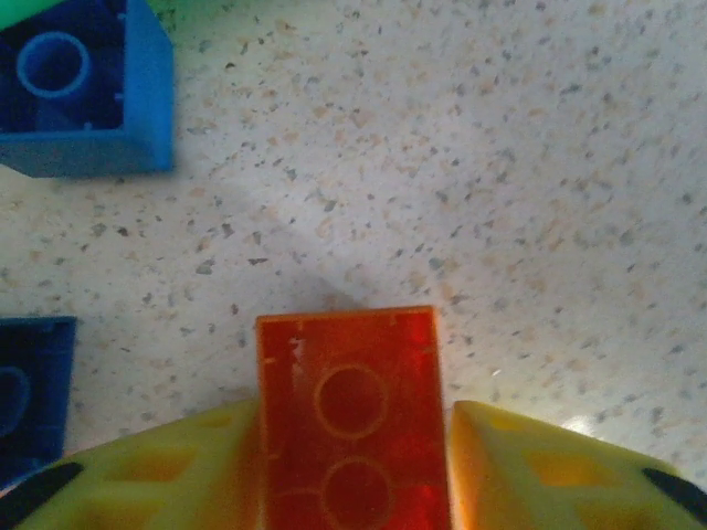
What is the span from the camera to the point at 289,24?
0.105 m

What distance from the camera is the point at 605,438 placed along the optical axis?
95 mm

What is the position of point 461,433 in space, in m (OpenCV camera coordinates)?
(0.022, 0.035, 0.088)

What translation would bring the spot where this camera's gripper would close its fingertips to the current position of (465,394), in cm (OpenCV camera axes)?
(2.4, -0.5, 0.3)

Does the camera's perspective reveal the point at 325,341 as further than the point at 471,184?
No

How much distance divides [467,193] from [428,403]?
0.164ft

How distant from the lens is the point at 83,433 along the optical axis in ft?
0.310

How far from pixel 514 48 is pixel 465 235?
4.9 centimetres

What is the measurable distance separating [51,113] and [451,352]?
0.316ft

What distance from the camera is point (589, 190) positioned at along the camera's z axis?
10.1 cm

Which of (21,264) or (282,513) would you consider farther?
(21,264)

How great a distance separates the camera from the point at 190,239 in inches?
3.91

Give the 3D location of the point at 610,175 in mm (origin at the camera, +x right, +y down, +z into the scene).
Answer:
(61, -21, 102)

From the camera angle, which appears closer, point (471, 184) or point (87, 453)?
point (87, 453)

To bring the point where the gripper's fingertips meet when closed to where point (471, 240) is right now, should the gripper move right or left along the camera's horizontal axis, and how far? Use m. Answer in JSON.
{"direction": "right", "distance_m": 0.026}

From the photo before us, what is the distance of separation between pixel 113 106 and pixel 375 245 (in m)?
0.061

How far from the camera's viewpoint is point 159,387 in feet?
0.314

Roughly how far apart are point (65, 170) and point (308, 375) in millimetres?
68

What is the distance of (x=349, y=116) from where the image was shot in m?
0.103

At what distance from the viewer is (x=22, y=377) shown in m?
0.084

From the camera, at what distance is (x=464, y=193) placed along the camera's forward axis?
101 mm

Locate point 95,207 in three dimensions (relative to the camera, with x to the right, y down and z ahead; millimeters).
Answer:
(-60, -13, 100)

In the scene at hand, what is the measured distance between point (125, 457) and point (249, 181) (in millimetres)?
61

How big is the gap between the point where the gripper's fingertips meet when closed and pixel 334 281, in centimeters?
3.1
